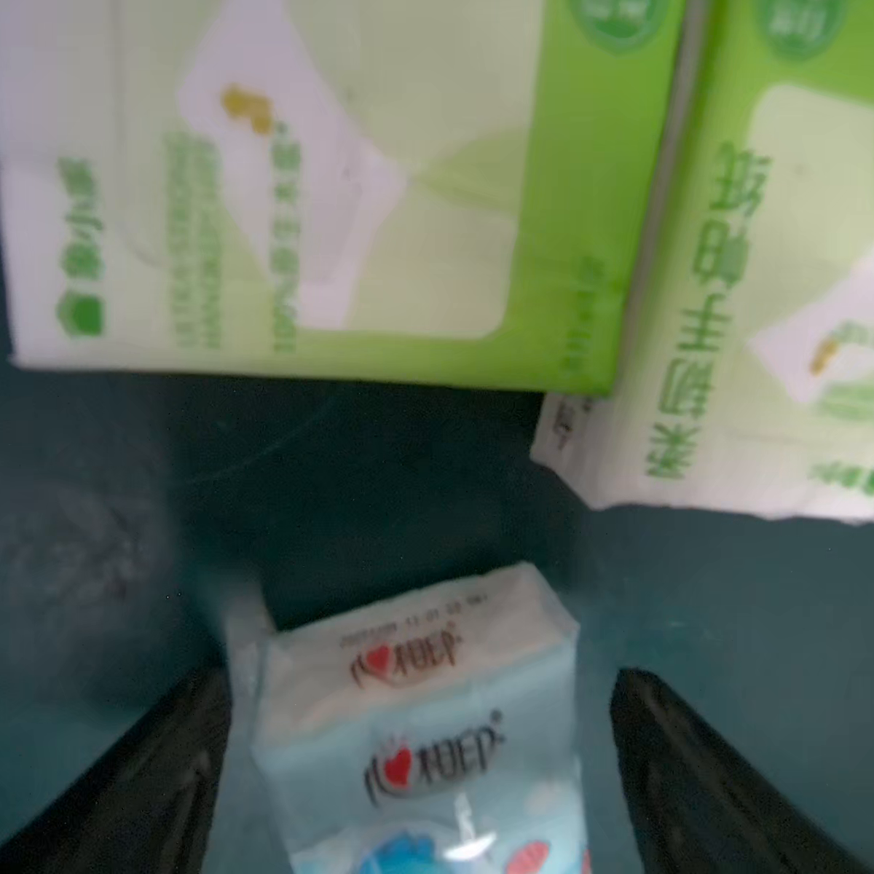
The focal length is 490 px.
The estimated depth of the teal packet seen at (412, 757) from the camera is three inches.
